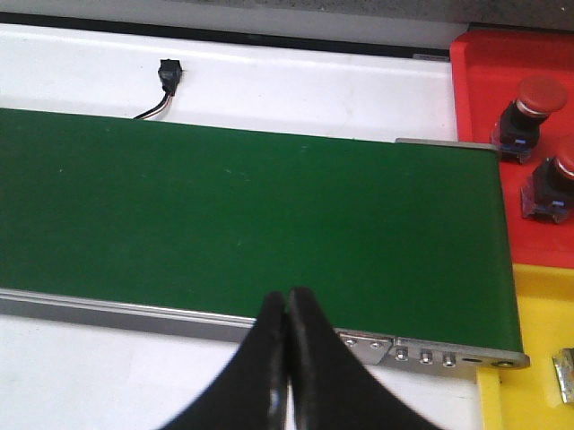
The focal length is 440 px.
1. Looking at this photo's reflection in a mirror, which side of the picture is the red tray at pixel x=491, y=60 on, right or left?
Left
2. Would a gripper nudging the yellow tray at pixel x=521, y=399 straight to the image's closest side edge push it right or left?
Right
